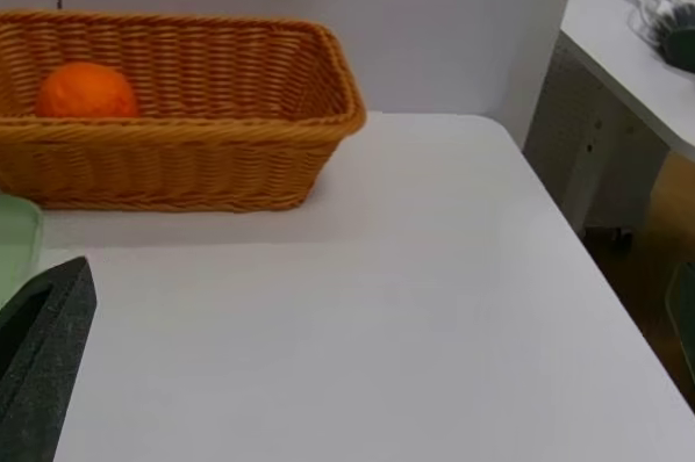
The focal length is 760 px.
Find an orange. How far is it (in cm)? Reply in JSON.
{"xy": [88, 89], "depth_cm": 52.1}
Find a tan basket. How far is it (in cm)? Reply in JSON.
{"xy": [243, 84], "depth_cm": 64.4}
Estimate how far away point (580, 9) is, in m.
0.989
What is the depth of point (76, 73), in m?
0.528
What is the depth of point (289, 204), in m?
0.569
